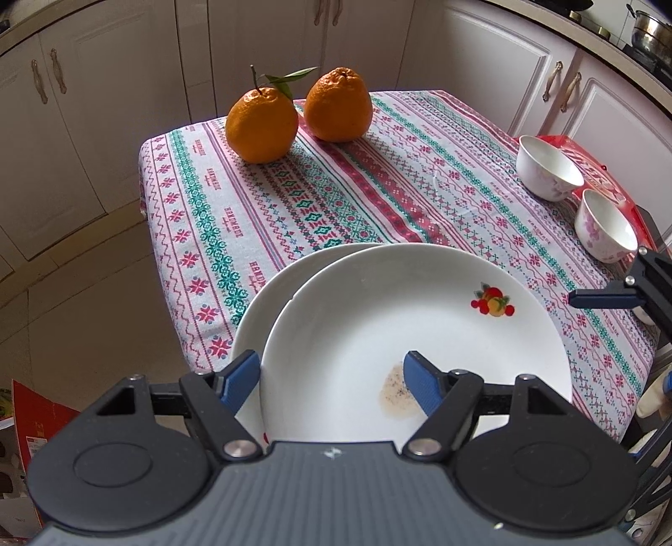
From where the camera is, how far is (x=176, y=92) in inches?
27.45

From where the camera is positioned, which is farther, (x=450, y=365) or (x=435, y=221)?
(x=435, y=221)

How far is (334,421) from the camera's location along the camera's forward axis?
150 millimetres

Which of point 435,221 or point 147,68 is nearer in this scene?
point 435,221

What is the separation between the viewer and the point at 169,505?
4.0cm

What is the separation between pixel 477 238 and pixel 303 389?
23.8cm

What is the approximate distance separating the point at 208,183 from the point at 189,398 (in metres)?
0.267

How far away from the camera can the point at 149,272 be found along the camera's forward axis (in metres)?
0.870

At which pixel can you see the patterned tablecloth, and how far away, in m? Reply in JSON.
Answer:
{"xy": [336, 189], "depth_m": 0.306}

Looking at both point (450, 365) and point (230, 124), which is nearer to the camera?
point (450, 365)

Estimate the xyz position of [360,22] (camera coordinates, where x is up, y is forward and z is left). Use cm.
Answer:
(89.3, 79.5, -9.6)

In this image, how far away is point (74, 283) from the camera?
80.8 centimetres

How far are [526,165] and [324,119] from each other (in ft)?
0.874

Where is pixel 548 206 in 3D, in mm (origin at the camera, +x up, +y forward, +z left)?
(104, 347, -296)

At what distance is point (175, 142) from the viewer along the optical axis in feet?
1.082

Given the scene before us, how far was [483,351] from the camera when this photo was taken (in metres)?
0.176

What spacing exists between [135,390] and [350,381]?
0.112m

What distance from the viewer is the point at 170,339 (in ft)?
2.533
